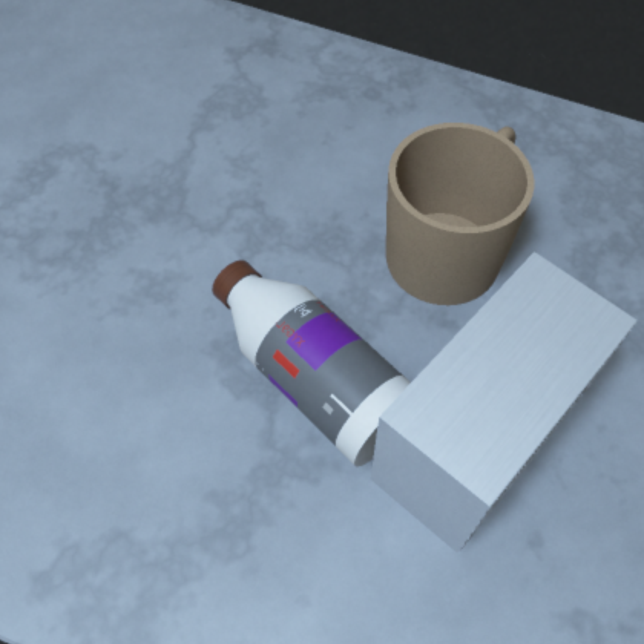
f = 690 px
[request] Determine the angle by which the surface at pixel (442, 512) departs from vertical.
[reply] Approximately 0 degrees
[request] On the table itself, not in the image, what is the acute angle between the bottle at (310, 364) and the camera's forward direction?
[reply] Approximately 41 degrees
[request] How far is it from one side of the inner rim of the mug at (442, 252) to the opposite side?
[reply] Approximately 80 mm
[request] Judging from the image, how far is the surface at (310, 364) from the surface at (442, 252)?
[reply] Approximately 106 mm
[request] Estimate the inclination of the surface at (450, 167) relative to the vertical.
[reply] Approximately 2 degrees
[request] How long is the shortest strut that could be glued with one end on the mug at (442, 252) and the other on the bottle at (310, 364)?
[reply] Approximately 60 mm
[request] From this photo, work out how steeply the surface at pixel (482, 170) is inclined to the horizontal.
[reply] Approximately 88 degrees
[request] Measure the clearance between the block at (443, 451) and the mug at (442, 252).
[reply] Approximately 29 mm
